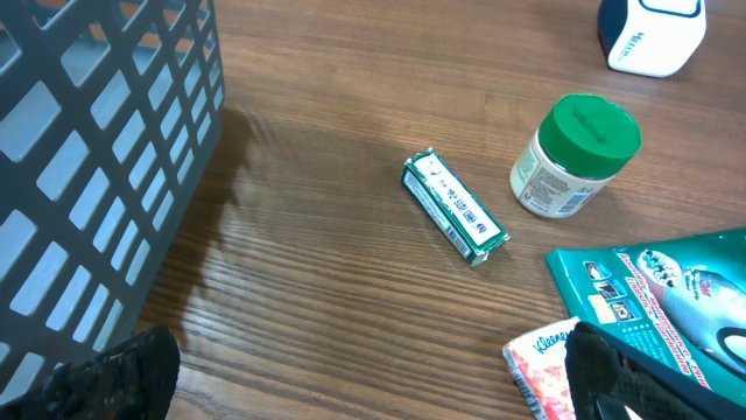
**lateral offset of the green-lidded jar at pixel [586, 141] from the gripper fingers (millimetres)? Leave out the unit. Count right as positive.**
148

**In the direction the fingers point, how far is the green-lidded jar at pixel [586, 141] ahead of the jaws (millimetres)? Leave out the unit.**
186

